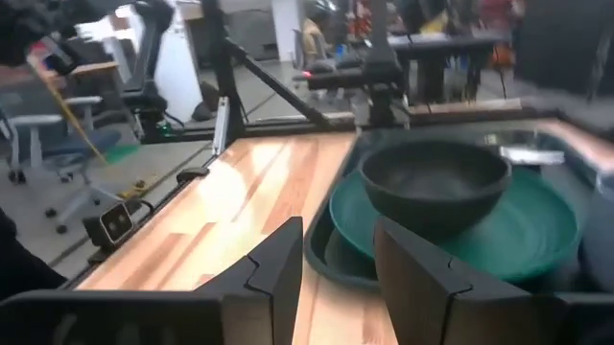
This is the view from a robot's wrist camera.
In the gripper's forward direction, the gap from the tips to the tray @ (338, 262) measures 0.183 meters.
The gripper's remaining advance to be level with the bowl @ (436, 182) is 0.302 meters.
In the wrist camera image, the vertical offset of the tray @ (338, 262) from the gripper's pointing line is 0.149 meters down.
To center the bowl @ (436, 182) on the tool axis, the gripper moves 0.166 meters right and 0.105 meters down.
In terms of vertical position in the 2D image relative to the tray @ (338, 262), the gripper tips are further up.
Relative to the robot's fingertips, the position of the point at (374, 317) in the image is lower.
